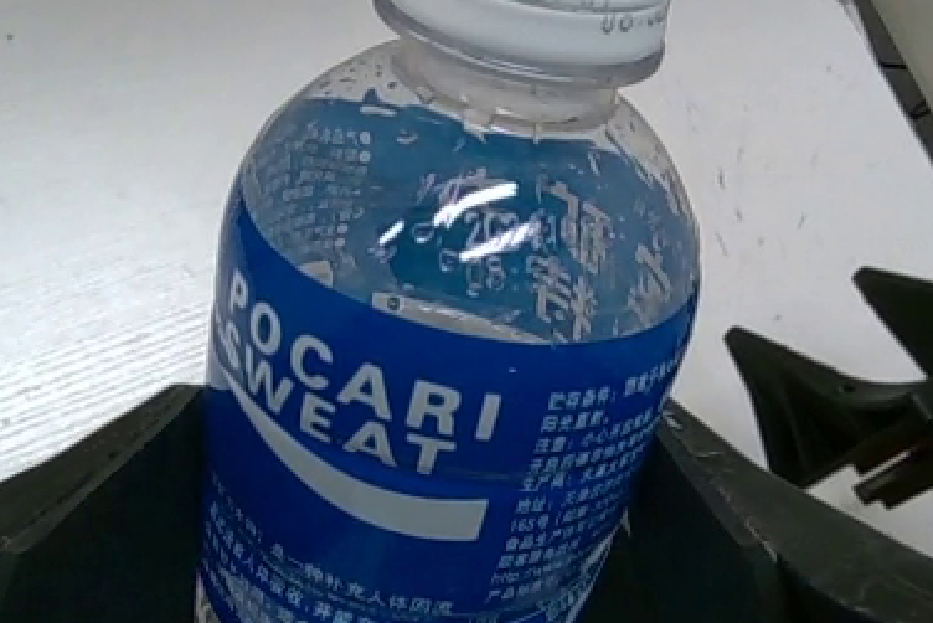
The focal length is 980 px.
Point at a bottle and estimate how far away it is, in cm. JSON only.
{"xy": [460, 269], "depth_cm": 10.0}
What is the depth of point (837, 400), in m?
0.39
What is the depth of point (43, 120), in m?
0.49
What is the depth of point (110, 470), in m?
0.11
